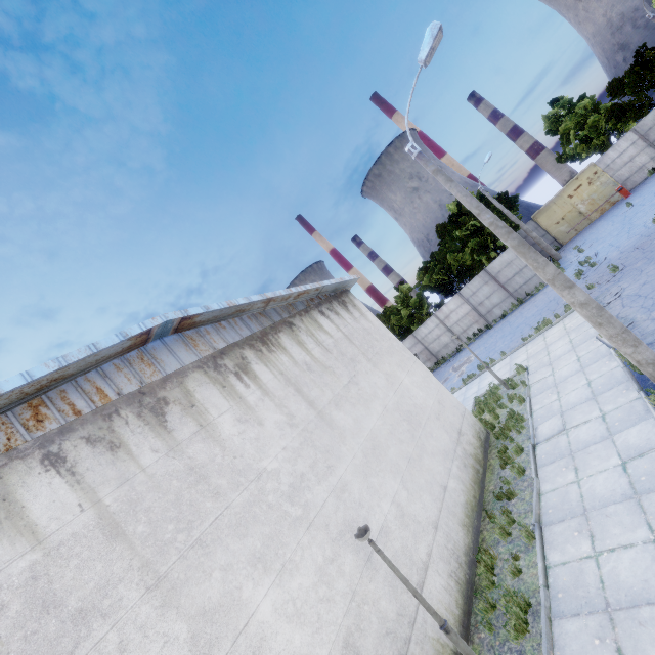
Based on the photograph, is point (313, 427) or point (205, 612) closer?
point (205, 612)

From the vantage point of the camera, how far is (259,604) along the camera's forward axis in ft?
16.5

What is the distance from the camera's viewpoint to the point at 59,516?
4.40 meters

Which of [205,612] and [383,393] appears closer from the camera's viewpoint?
[205,612]

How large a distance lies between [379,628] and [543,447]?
6858 millimetres

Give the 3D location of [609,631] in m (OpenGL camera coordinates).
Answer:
(4.29, -4.64, -4.99)

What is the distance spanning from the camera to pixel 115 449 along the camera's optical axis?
525cm

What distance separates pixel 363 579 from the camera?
20.3ft

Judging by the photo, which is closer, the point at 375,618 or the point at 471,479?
the point at 375,618

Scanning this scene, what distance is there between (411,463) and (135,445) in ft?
22.4

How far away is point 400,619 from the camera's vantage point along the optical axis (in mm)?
6102

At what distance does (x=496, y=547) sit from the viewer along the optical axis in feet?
26.1

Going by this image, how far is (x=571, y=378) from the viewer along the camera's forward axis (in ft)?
37.4

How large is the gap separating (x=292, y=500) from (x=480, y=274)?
25.3 metres

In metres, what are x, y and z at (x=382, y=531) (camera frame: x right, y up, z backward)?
(1.19, -4.42, -7.09)

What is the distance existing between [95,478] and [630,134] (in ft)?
128

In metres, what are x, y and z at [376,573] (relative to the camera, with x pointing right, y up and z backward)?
(0.95, -4.81, -6.41)

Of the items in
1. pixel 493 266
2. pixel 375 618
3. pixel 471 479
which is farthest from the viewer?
pixel 493 266

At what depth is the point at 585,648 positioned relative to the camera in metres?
5.05

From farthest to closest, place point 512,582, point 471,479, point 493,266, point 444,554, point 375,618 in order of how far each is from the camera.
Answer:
point 493,266, point 471,479, point 444,554, point 512,582, point 375,618

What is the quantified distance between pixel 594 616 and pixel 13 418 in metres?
9.53

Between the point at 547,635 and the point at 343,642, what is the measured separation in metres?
3.42

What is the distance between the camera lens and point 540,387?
1253cm
